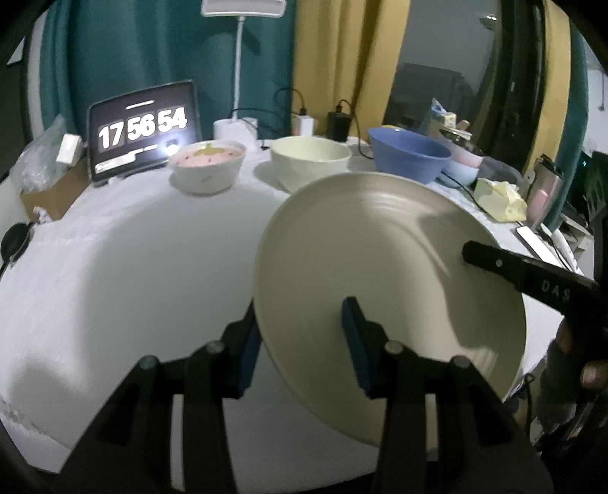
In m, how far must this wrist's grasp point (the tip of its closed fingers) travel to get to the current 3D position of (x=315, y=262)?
0.029

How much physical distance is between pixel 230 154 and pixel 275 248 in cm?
28.4

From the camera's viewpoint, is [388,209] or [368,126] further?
[368,126]

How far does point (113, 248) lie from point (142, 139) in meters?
0.260

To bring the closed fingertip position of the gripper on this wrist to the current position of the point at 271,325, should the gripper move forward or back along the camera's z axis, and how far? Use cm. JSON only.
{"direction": "back", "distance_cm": 2.7}

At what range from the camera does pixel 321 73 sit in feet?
1.322

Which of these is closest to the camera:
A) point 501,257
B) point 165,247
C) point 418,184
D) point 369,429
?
point 369,429

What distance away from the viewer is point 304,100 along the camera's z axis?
18.24 inches

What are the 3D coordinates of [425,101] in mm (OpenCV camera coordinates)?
(536, -626, 769)

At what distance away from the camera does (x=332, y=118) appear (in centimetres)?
44.9

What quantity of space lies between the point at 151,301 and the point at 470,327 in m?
0.260

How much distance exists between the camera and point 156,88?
328mm

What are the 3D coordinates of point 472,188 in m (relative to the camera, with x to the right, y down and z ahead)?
(0.398, -0.133, 0.427)

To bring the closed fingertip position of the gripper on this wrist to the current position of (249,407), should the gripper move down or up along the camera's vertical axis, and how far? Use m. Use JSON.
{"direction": "down", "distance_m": 0.073}

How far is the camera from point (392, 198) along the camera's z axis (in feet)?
0.613

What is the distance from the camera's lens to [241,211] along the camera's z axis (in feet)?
0.962

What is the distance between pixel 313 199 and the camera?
0.540ft

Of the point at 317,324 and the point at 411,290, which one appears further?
the point at 411,290

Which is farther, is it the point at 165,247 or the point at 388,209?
the point at 165,247

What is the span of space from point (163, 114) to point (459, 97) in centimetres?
134.8

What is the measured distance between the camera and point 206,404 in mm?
51

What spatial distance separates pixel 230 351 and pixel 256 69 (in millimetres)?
556

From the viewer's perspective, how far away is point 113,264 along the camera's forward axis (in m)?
0.197

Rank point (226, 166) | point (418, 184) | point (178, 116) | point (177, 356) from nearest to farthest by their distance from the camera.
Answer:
1. point (177, 356)
2. point (418, 184)
3. point (226, 166)
4. point (178, 116)

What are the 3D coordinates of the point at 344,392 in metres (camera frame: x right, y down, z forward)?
(0.020, 0.071, 0.095)

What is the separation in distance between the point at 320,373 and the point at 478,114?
1.560m

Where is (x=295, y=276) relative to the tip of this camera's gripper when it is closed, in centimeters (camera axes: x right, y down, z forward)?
(-0.4, -1.7, 0.3)
